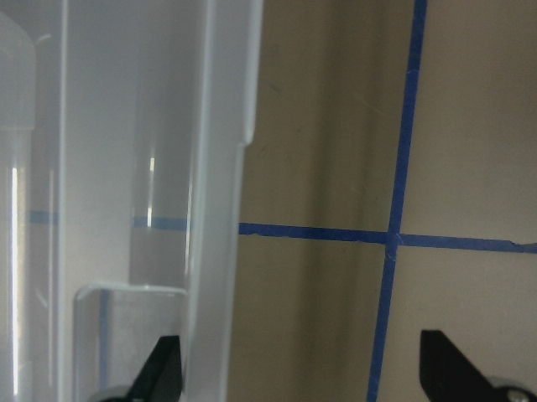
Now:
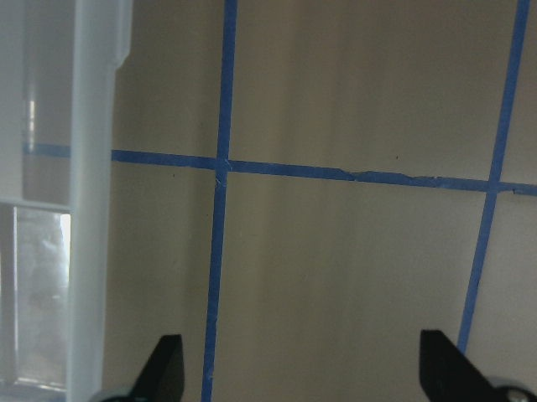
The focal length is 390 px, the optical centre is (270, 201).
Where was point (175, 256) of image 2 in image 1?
[340, 331]
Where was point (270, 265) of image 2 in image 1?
hidden
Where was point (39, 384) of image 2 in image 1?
out of view
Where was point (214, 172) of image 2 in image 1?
[384, 246]
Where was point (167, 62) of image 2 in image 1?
[345, 139]
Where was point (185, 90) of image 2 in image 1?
[362, 165]
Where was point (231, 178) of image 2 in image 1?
[401, 252]
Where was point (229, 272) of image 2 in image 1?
[393, 346]
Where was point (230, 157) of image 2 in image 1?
[401, 231]
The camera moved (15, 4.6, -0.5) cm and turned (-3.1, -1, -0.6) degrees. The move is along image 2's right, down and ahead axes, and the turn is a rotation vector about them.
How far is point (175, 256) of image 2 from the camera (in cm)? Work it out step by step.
In image 1: (340, 331)
Lens distortion: small
With the camera's turn undone = (340, 331) rotated by (3.1, 1, 0.6) degrees = (345, 309)
Disparity in x = 345 - 175 = 170 px
Pixels from centre = 345 - 270 = 75 px
Depth = (focal length × move right - pixels from centre × move ahead) / disparity = (390 × 15 - 75 × (-0.5)) / 170 = (5850 - (-37.5)) / 170 = 5887.5 / 170 = 34.6 cm
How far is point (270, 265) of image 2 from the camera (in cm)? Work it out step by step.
In image 1: hidden, so can't triangulate
Depth ≈ 35.2 cm
